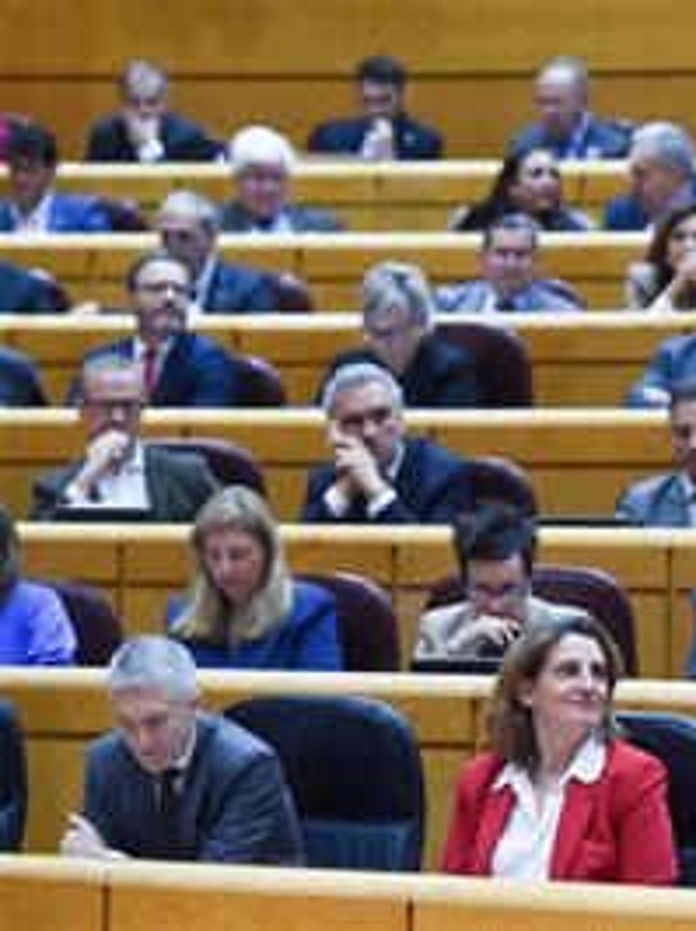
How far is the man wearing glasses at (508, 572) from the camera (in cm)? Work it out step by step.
Edges: (423, 614), (586, 613)
True span ≈ 30.0 cm
Span in pixels = sqrt((586 - 423)^2 + (614 - 613)^2) = 163 px
Focal length ≈ 6800 px
Distance = focal length * true span / span in pixels = 6800 * 30.0 / 163 = 1251.5 cm
